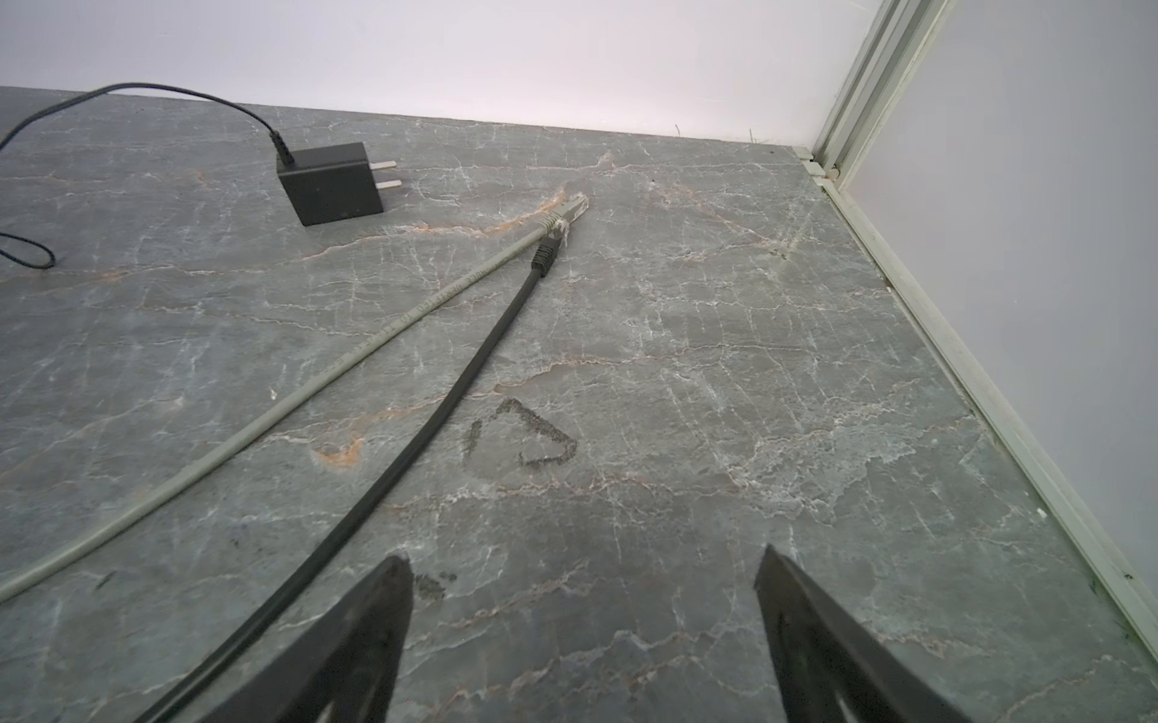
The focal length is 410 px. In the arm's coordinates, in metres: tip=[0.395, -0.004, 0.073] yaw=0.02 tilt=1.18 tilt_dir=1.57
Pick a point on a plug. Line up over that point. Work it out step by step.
Plug: pixel (327, 176)
Spot straight below the gripper: (572, 627)
Error right in the image ≈ -0.150 m
Error up in the image ≈ 0.210 m
Image right, in the arm's axes = (cos(yaw), sin(yaw)) = (cos(0.02), sin(0.02)) = (1.000, 0.020)
Image up, in the arm's axes = (-sin(yaw), cos(yaw)) = (-0.020, 1.000)
Move = error right × image right + error up × image up = -0.150 × (1.000, 0.020) + 0.210 × (-0.020, 1.000) = (-0.154, 0.207) m
Target = tip + move = (0.395, -0.004) + (-0.154, 0.207) = (0.241, 0.203) m
Length of the move = √((-0.154)² + 0.207²) = 0.258 m
Lined up before moving (within 0.02 m)? 0.258 ≥ 0.02, so no
